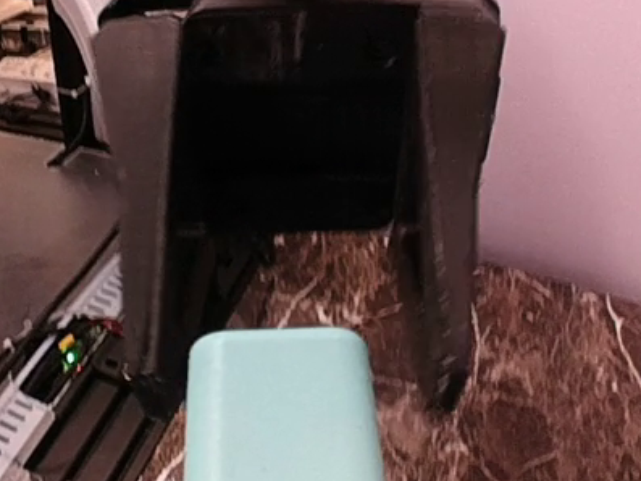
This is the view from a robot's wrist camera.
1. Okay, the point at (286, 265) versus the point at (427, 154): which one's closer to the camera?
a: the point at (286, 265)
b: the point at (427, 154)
b
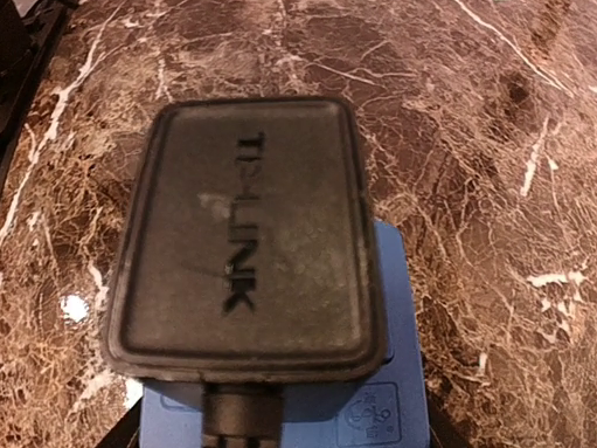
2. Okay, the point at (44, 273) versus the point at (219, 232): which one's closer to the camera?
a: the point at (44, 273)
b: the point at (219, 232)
b
